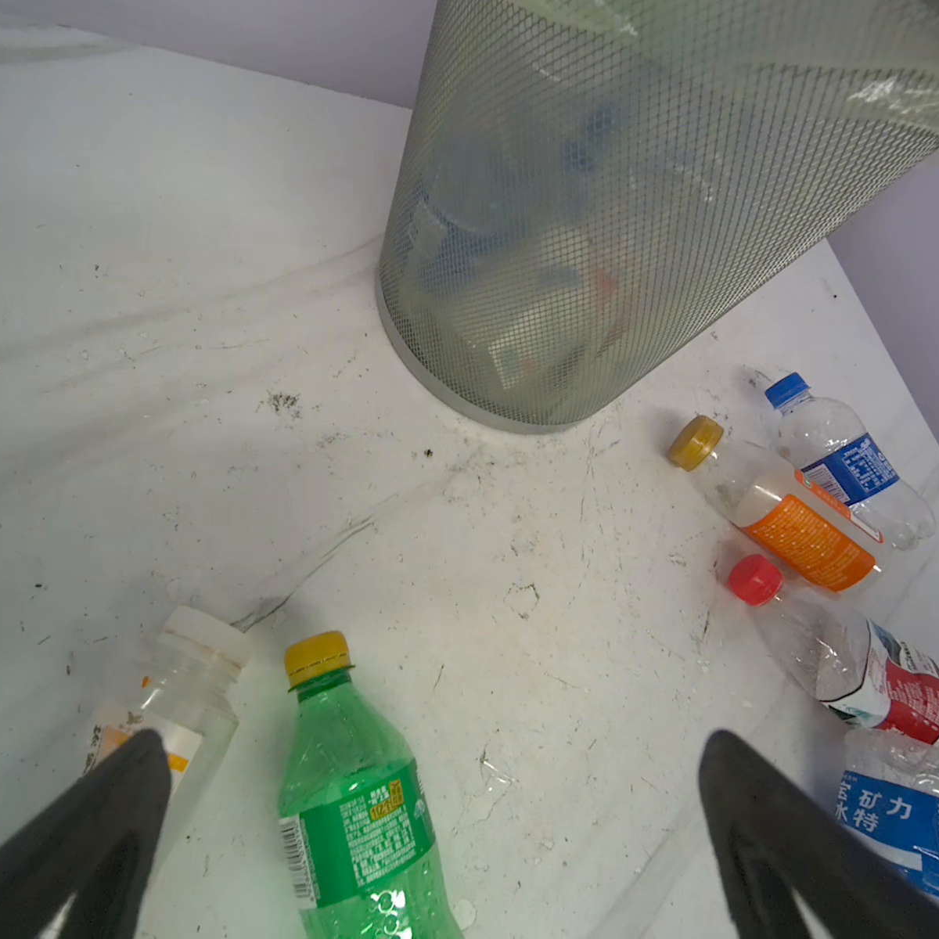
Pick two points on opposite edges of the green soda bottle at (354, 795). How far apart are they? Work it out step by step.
Real size ≈ 5.8 cm
Endpoints: (279, 814), (419, 779)
Size in the image = √((419 − 279)² + (814 − 779)²) = 144 px
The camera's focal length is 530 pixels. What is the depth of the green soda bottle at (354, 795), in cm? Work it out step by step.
Distance from the camera = focal length × real size ÷ size in the image = 530 × 5.8 ÷ 144 = 21.3 cm
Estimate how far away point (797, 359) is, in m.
0.560
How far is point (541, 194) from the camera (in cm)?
24.2
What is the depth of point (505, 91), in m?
0.222
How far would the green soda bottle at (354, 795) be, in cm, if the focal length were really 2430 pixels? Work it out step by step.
Distance from the camera = focal length × real size ÷ size in the image = 2430 × 5.8 ÷ 144 = 97.9 cm
